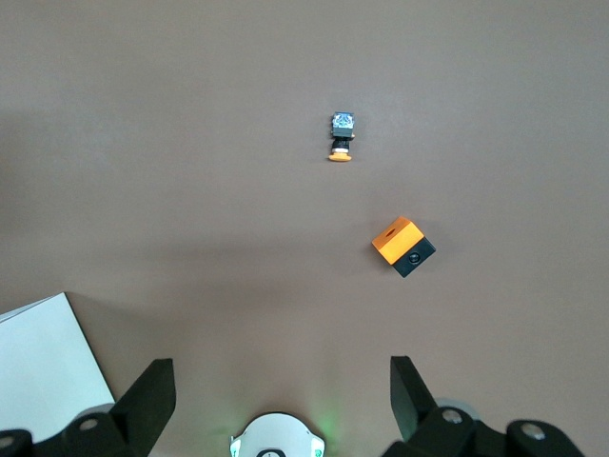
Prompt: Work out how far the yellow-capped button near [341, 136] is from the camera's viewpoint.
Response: About 61.8 centimetres from the camera.

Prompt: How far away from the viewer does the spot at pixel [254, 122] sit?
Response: Approximately 64.1 centimetres.

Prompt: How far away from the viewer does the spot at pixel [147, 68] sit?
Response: That's 62.8 centimetres.

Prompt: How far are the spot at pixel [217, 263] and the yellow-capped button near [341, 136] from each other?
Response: roughly 32.0 centimetres

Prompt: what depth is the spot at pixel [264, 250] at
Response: I'd estimate 68.0 centimetres.

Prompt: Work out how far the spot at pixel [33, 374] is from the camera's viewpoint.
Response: The depth is 56.7 centimetres.

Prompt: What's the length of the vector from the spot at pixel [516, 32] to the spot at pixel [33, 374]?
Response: approx 95.3 centimetres

